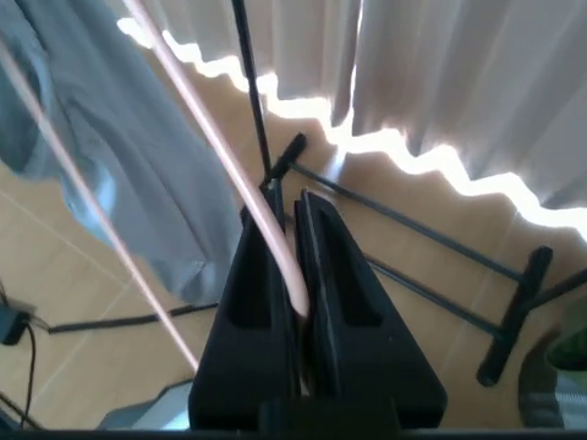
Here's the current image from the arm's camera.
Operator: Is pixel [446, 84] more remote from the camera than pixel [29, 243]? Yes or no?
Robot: no
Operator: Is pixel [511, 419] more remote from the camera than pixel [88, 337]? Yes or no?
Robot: no
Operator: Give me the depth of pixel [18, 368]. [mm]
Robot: 1005
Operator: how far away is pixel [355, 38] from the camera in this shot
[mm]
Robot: 959
